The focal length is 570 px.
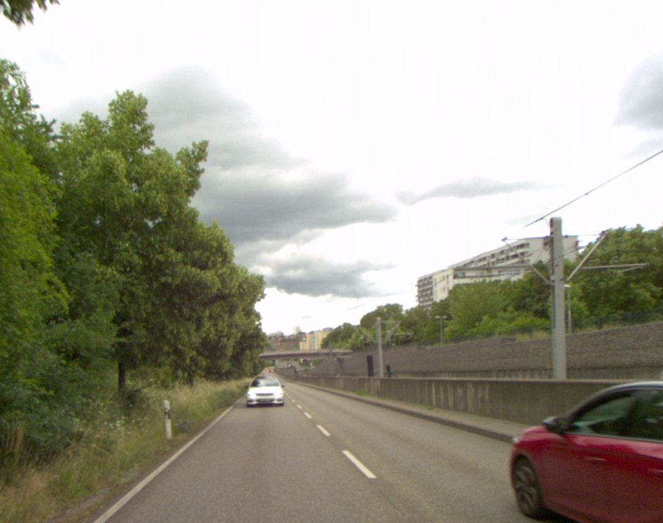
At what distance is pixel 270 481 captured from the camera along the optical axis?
8483mm

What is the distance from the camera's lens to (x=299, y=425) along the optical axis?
17365 millimetres

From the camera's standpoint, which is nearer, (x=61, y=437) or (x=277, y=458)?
(x=61, y=437)

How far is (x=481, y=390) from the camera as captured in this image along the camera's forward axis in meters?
16.0

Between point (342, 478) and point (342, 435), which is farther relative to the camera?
point (342, 435)

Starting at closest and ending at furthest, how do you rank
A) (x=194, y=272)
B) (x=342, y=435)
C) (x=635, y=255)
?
1. (x=342, y=435)
2. (x=194, y=272)
3. (x=635, y=255)

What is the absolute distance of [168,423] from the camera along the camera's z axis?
15662 mm

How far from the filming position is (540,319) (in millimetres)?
65012

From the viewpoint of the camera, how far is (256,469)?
9.50 meters

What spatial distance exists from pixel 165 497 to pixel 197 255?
11.2 meters

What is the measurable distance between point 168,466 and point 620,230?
5221 cm

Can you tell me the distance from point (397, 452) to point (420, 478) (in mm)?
2803

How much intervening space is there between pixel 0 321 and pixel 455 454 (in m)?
8.31

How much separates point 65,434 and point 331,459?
16.1 feet

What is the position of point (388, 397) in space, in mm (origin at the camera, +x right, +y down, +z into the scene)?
(2671, 6809, 28442)

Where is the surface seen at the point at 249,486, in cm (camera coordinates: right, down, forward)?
(-127, 336, 806)

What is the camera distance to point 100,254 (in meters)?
15.7

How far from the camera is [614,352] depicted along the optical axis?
26639 millimetres

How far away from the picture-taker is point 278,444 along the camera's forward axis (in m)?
12.9

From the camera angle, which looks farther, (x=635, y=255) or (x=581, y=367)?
(x=635, y=255)

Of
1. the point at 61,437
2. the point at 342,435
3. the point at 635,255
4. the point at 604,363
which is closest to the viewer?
the point at 61,437

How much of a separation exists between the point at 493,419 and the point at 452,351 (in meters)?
34.9

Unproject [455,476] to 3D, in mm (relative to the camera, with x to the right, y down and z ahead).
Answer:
(1860, 3289, 8530)
